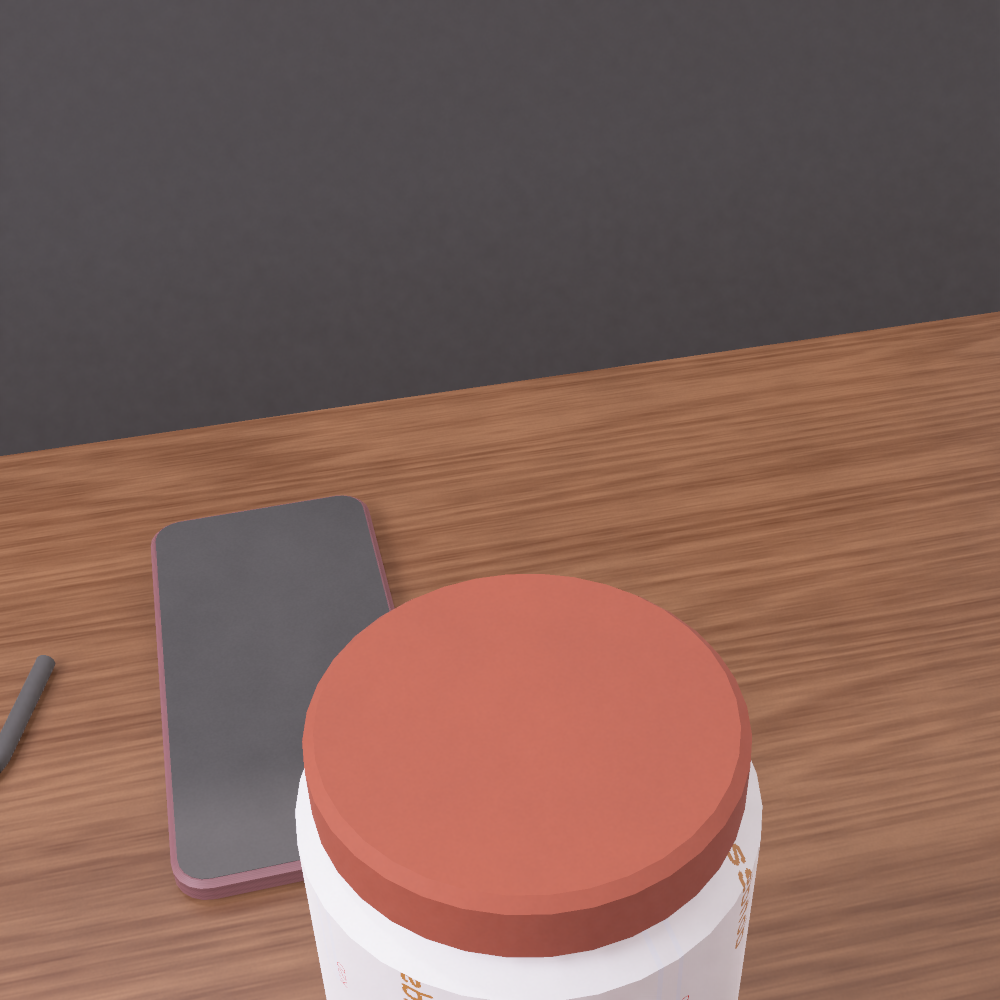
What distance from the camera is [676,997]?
0.750 ft

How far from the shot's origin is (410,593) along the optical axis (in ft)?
1.562

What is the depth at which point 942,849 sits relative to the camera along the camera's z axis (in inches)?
15.29

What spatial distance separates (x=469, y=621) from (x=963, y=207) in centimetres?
69.2

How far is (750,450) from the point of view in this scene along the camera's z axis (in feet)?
1.750

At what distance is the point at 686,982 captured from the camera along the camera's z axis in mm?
228

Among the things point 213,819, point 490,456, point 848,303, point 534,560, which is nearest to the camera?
point 213,819

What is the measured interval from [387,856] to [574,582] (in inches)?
2.71

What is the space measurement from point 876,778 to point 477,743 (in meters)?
0.215

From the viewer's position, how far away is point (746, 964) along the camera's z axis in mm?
362

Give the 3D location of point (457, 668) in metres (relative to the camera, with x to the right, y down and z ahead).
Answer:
(-0.007, 0.029, 0.244)

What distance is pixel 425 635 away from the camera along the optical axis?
25.1 cm

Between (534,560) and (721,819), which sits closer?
(721,819)

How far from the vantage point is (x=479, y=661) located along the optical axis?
246mm

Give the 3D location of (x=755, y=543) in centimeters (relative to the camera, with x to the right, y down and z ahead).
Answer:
(9.0, 1.5, 49.1)

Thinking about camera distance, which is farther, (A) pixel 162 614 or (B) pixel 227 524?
(B) pixel 227 524

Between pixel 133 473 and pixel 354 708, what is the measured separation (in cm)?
32.0

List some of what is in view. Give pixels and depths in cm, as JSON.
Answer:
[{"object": "phone", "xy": [251, 675], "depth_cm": 43.6}]
